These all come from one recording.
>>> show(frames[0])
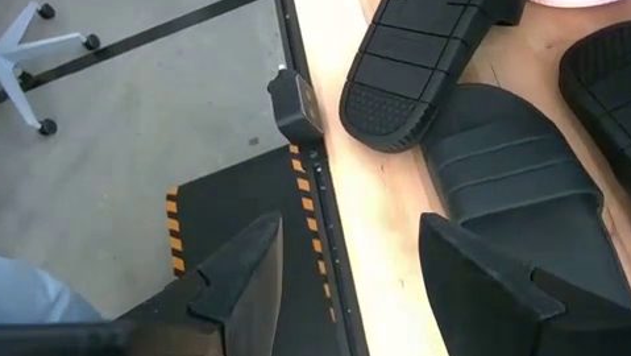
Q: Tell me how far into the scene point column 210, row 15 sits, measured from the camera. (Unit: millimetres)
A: 1608 mm
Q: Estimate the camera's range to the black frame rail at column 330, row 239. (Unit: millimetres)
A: 349 mm
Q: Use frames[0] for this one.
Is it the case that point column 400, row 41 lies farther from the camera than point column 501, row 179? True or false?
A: true
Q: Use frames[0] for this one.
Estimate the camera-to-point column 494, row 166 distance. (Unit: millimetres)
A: 271 mm
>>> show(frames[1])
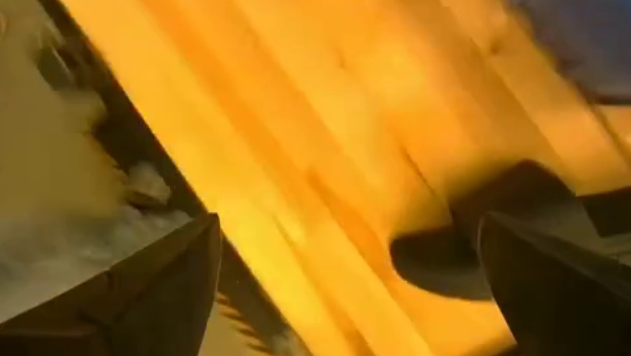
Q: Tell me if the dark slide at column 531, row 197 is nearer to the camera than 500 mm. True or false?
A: true
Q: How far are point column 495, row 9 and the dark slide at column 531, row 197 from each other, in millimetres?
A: 142 mm
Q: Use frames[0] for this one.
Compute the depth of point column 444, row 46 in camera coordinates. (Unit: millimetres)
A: 295 mm
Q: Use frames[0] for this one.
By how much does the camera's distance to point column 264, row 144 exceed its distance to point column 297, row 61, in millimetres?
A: 933 mm
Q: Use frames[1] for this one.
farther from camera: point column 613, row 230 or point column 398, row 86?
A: point column 398, row 86
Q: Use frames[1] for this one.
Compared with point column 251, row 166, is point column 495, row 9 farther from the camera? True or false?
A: false
